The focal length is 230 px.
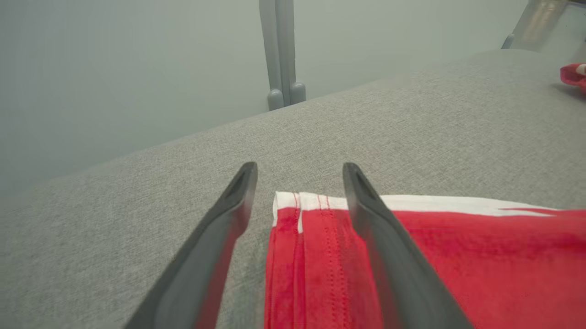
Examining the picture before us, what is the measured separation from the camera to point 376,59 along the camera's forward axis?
0.63 meters

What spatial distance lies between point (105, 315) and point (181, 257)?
3.86 inches

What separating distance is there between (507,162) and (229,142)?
0.24 m

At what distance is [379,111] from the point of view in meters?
0.24

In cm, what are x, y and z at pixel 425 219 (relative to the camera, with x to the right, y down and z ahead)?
(7.3, 3.4, 12.1)

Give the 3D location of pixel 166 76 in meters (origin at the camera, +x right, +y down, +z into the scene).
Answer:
(-0.243, -0.156, 0.421)

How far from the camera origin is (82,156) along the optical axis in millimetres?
432

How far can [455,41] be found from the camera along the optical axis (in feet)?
2.37

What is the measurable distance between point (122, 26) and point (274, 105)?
1.066ft

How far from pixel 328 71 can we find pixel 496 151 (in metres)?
0.47

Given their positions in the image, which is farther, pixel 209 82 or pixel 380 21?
pixel 380 21

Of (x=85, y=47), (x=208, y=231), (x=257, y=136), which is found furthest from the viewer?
(x=85, y=47)

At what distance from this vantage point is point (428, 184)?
6.34 inches

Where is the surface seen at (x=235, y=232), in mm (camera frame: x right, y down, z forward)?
(-21, 27, 80)

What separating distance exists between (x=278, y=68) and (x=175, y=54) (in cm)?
21.6

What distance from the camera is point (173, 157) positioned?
20.6cm

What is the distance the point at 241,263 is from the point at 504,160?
8.45 inches

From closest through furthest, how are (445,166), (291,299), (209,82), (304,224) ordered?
(291,299)
(304,224)
(445,166)
(209,82)

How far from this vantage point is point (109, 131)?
43.1cm

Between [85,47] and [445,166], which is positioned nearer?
[445,166]

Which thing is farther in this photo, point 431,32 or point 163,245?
point 431,32

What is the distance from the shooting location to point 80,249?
13.8cm

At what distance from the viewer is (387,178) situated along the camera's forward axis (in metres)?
0.17
